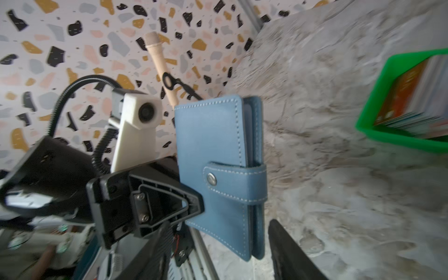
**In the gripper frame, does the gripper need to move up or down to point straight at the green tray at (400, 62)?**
up

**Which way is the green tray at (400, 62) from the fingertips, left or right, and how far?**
right 27.7 centimeters

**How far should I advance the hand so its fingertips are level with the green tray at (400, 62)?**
20.6 centimeters

